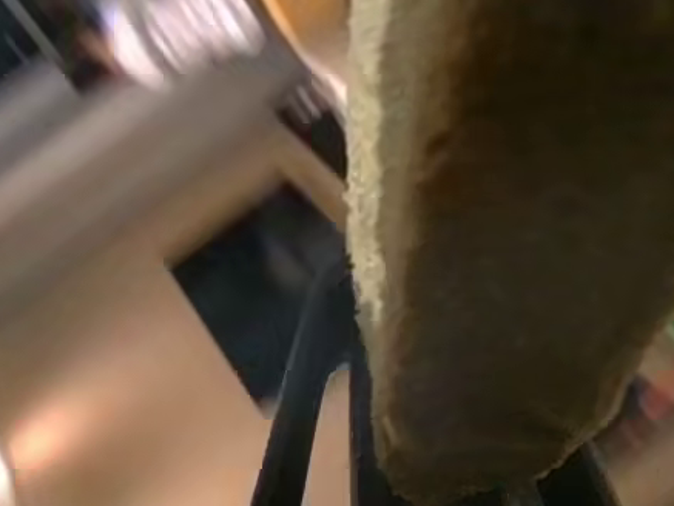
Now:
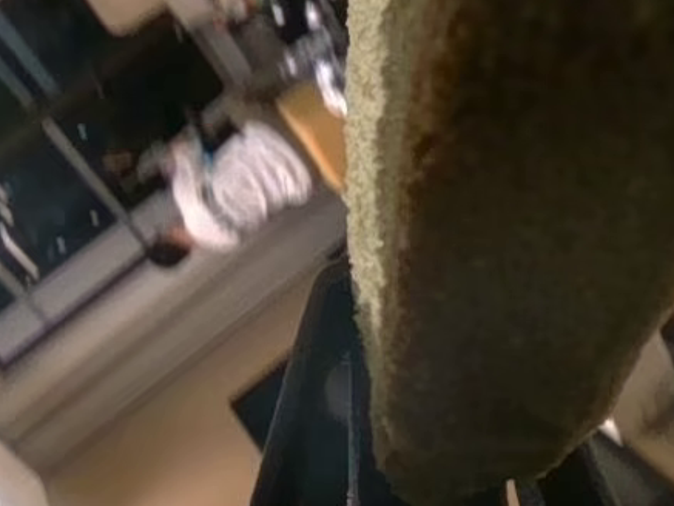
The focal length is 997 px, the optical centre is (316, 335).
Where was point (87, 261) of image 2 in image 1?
[9, 96]
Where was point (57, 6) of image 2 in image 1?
out of view
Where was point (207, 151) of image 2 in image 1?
out of view
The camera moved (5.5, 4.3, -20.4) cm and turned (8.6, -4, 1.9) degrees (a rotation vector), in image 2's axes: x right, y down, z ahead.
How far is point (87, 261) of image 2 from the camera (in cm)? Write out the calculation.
Same point in image 1: (9, 96)
Lens distortion: small
Without the rotation = (9, 96) rotated by (-8.6, 4, -1.9) degrees = (85, 262)
Shift in x = 85 - 87 = -2 px, too small to triangulate
Estimated depth: about 515.9 cm
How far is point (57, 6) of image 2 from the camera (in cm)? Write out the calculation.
Same point in image 1: out of view, so can't triangulate
Estimated depth: about 458.1 cm
